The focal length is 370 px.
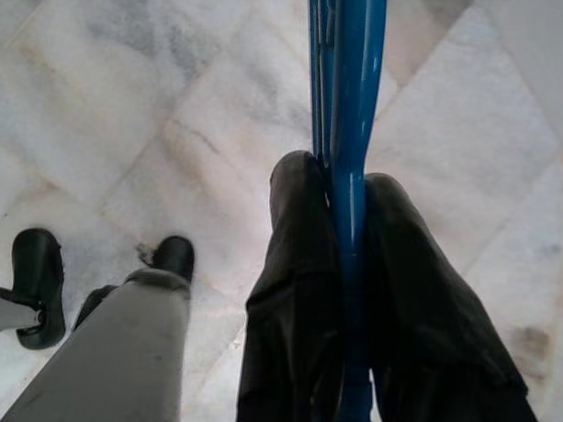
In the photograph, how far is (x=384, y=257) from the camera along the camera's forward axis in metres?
0.064

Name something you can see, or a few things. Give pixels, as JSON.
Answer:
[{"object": "blue hanger", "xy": [348, 129]}]

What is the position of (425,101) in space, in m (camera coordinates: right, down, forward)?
(0.263, -0.201, 0.680)

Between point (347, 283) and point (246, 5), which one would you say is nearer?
point (347, 283)

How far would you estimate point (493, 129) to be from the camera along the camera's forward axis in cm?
70.7

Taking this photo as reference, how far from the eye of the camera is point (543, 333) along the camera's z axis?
0.752 meters

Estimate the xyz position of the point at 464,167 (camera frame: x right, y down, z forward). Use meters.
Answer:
(0.343, -0.082, 0.700)

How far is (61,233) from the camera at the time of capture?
59.7 cm

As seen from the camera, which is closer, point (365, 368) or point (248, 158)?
point (365, 368)

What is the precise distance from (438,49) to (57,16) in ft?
2.132

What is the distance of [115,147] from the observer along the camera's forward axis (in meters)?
0.605

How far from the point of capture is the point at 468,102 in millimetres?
695

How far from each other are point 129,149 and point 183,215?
0.139 metres

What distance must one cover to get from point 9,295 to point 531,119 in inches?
37.87

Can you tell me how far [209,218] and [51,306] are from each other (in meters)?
0.284

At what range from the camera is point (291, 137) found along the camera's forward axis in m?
0.645

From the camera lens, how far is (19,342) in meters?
0.589
